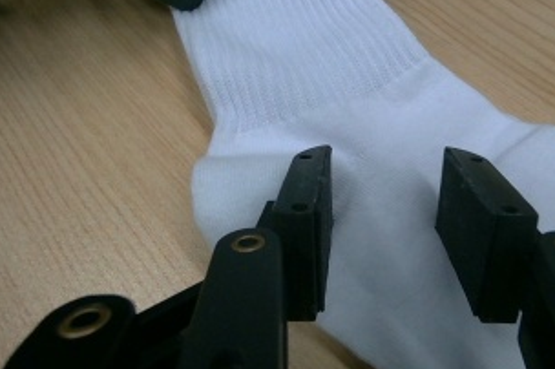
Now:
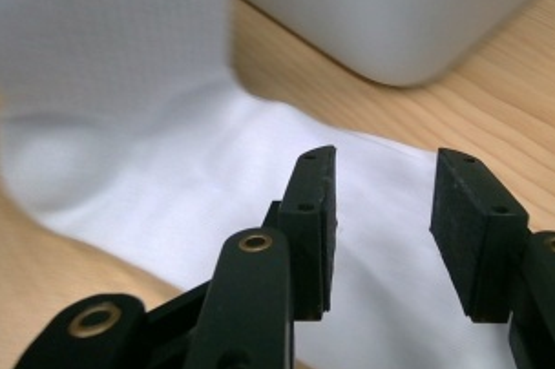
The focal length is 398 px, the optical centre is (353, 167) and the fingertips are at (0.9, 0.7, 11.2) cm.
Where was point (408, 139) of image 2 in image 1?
[493, 30]
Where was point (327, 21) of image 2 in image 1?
out of view
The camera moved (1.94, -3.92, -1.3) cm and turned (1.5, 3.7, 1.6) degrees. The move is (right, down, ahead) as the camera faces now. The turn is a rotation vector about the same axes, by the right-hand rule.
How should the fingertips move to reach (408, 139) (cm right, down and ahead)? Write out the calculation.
Match in image 1: (493, 30)
Lens distortion: small
With the camera's turn undone = (493, 30) rotated by (-1.5, -3.7, -1.6) degrees = (460, 41)
Disparity in y = 41 - 139 = -98 px
Pixels from centre = 41 - 167 = -126 px
Depth = (focal length * move down - pixels from centre * move ahead) / disparity = (398 * (-3.92) - (-126) * (-1.3)) / (-98) = (-1560.16 - 163.8) / (-98) = -1723.96 / (-98) = 17.6 cm
Right of the camera = (x - centre x) * depth / focal length = (408 - 353) * 17.6 / 398 = 2.4 cm
Down from the camera = (y - centre y) * depth / focal length = (139 - 167) * 17.6 / 398 = -1.2 cm
Offset = (right, down, depth) - fingertips = (2.4, -1.2, 17.6) - (0.9, 0.7, 11.2) = (1.5, -1.9, 6.4) cm
Between the fingers? no
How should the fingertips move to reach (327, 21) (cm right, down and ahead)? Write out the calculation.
Match in image 1: out of view, so can't triangulate
Depth: about 17.4 cm
Right of the camera = (x - centre x) * depth / focal length = (327 - 353) * 17.4 / 398 = -1.1 cm
Down from the camera = (y - centre y) * depth / focal length = (21 - 167) * 17.4 / 398 = -6.4 cm
Offset = (right, down, depth) - fingertips = (-1.1, -6.4, 17.4) - (0.9, 0.7, 11.2) = (-2.0, -7.1, 6.2) cm
Between the fingers? no
